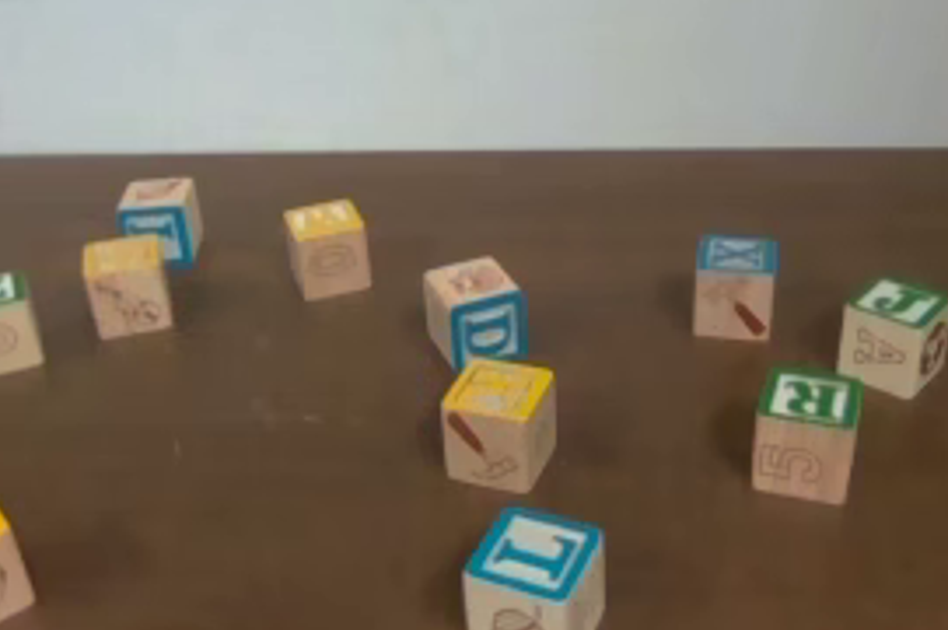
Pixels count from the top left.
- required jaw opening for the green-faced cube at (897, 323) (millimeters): 40
